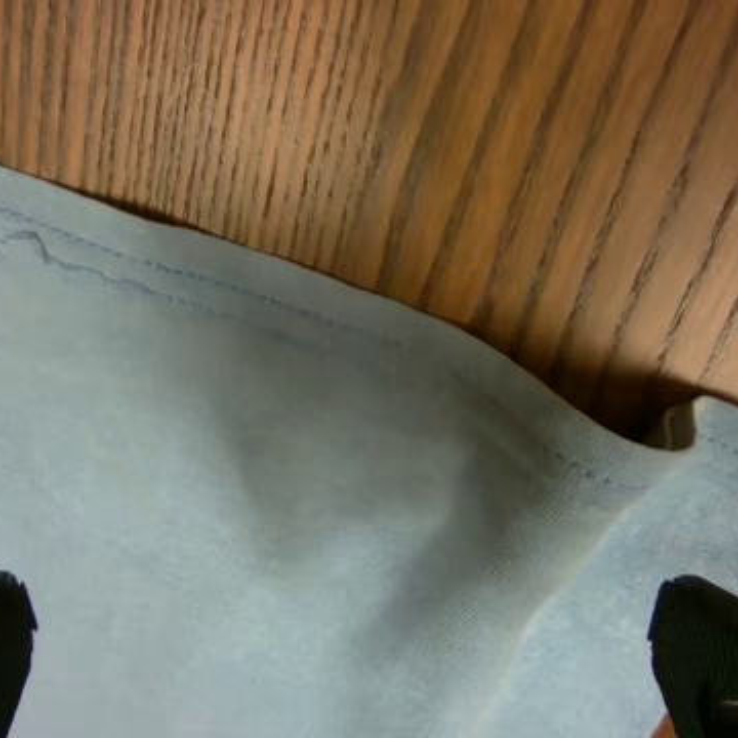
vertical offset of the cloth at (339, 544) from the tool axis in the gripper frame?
38 mm down
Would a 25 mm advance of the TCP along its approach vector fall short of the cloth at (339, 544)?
yep
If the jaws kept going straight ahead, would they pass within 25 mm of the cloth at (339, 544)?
nope
